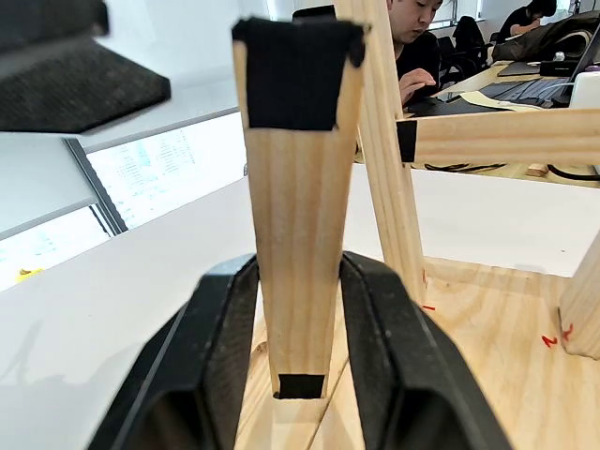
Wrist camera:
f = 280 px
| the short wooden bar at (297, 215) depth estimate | 8.2 cm. |
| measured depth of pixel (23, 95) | 7.6 cm. |
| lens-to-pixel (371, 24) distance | 13.7 cm. |
